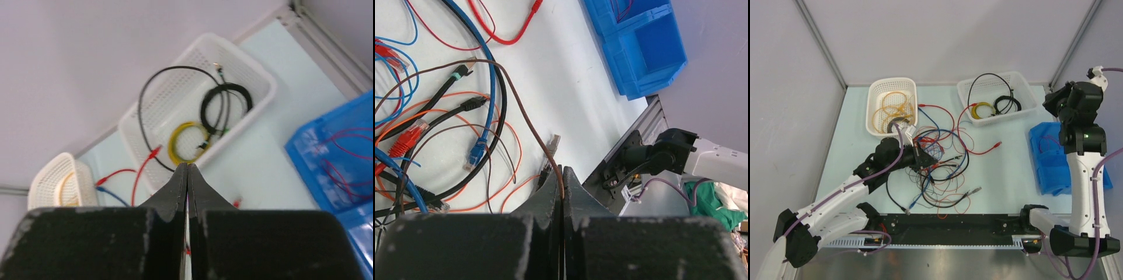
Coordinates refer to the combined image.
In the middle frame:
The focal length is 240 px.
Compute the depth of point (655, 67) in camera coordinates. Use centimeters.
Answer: 71.0 cm.
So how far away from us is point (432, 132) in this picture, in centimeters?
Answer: 27.1 cm.
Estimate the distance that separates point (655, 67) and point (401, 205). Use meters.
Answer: 0.700 m.
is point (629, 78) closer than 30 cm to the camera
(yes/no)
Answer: No.
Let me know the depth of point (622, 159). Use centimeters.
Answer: 52.8 cm.
